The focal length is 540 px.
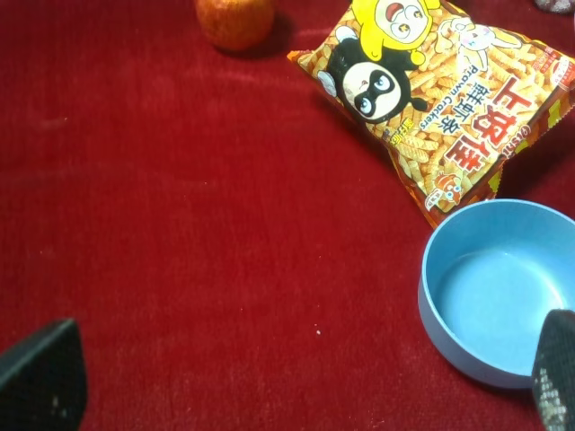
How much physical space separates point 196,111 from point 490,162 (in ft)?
0.82

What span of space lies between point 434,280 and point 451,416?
8.7 centimetres

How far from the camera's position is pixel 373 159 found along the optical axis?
1.466 feet

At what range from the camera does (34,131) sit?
0.47 metres

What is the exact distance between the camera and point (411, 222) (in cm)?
41.6

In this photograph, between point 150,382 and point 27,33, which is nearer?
point 150,382

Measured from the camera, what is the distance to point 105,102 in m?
0.49

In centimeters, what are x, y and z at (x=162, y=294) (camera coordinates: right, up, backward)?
(-9.4, -5.4, -39.2)

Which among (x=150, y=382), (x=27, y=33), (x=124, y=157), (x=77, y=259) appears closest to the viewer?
(x=150, y=382)

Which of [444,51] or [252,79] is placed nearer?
[444,51]

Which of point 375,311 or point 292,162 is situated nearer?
point 375,311

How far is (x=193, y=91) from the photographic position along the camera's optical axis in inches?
19.34

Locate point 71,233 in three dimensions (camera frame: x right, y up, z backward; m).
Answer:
(-0.169, -0.011, -0.420)

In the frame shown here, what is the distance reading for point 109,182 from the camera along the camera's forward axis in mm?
443

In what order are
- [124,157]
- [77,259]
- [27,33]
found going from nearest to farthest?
1. [77,259]
2. [124,157]
3. [27,33]

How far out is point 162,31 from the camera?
53.1 centimetres

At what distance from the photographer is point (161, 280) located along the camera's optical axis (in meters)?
0.40

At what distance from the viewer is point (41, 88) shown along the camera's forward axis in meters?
0.50

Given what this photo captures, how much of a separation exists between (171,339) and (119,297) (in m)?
0.05

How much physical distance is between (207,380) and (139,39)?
0.34 metres

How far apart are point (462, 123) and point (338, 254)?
129 mm

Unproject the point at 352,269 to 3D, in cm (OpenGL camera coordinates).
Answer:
(4.4, -3.7, -39.7)
